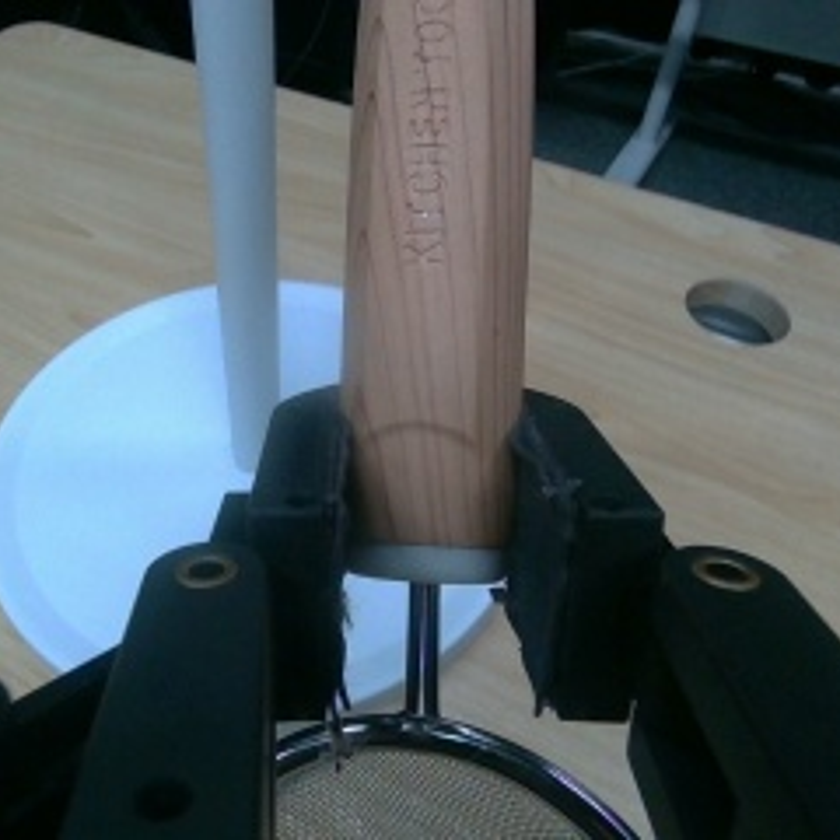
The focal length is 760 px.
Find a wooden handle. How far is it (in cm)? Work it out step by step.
Location: (442, 110)
Endpoints: (347, 269), (522, 275)
Span in pixels = √((522 − 347)² + (275 − 269)²) = 175 px
True span ≈ 2.2 cm
Depth = focal length × true span / span in pixels = 760 × 2.2 / 175 = 9.6 cm
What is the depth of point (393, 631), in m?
0.250
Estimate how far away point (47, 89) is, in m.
0.517
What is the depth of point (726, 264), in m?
0.399
